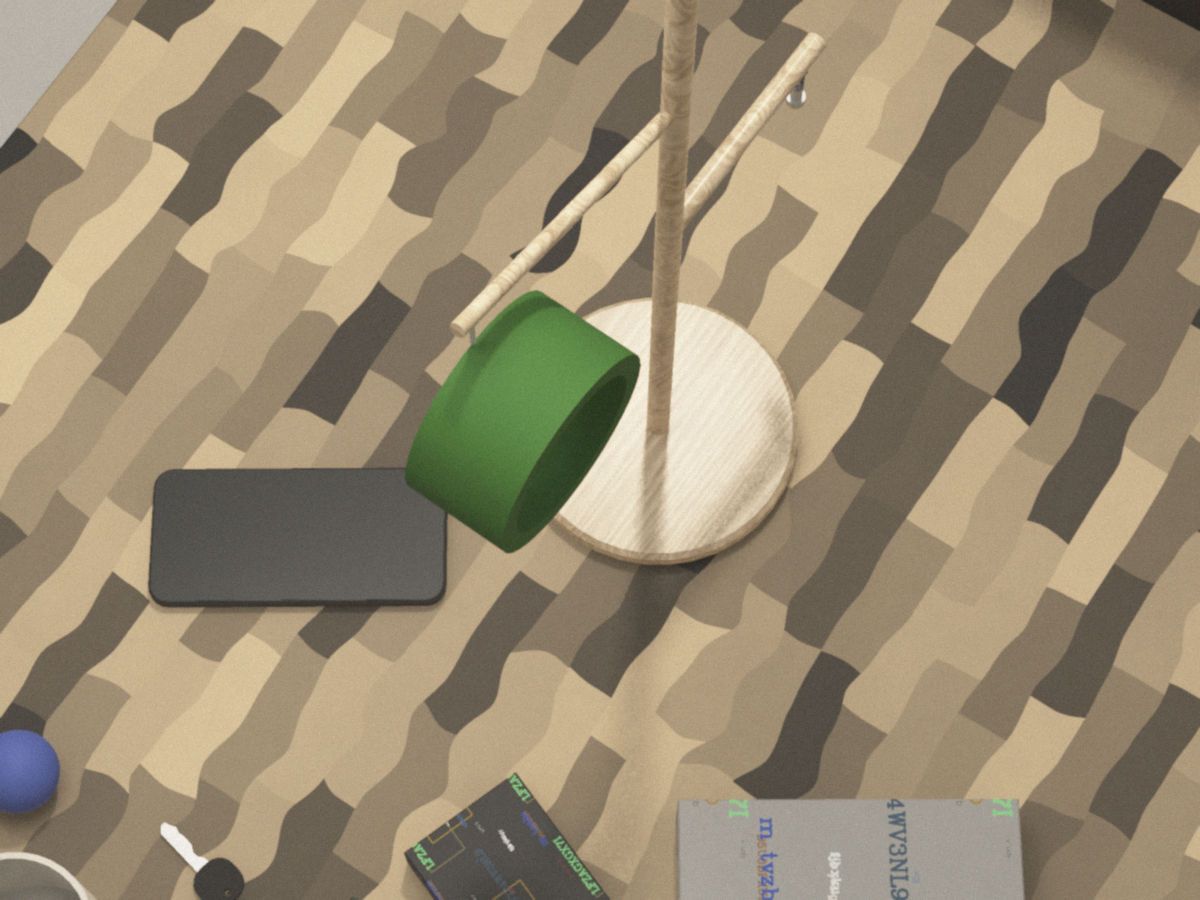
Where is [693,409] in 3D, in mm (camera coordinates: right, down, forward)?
(51, -22, 1408)

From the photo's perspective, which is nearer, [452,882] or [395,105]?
[452,882]

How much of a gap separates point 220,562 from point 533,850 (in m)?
0.234

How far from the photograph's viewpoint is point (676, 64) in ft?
3.321

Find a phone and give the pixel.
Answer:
(294,539)

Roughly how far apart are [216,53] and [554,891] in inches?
20.96

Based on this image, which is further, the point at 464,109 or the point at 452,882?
the point at 464,109

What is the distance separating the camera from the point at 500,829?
1315mm

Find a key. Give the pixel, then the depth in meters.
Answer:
(208, 872), 1.332 meters

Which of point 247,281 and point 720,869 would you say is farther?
point 247,281

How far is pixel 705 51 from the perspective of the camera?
150.0 centimetres

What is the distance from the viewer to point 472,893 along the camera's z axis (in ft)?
4.277

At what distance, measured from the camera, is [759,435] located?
1.403 meters

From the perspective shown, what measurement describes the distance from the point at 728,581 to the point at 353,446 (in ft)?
0.716

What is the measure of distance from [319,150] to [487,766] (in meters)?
0.373

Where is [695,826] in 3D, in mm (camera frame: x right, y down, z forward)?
(48, 190, 1306)

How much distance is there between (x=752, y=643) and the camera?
137.7cm

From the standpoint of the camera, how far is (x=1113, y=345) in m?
1.436

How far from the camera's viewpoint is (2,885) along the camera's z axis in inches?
51.47
